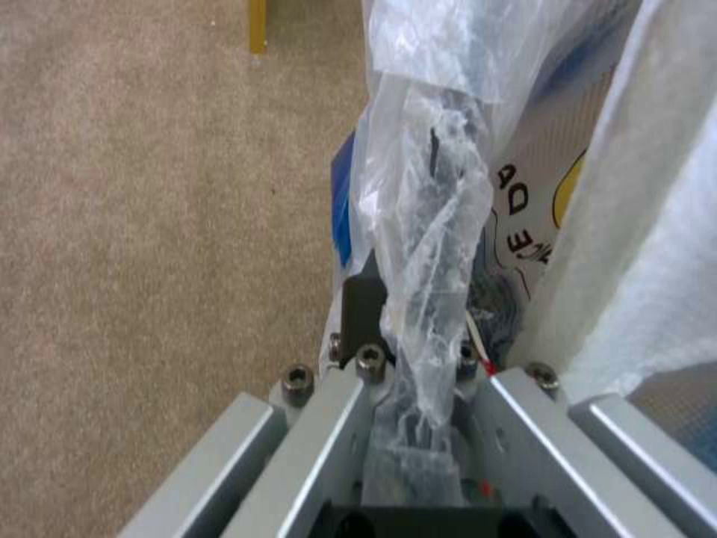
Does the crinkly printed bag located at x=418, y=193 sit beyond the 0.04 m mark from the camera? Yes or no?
yes
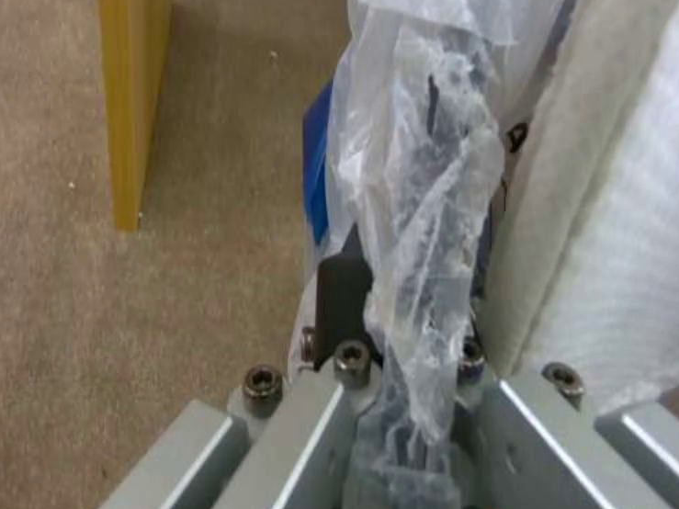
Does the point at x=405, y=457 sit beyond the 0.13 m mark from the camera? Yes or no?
no
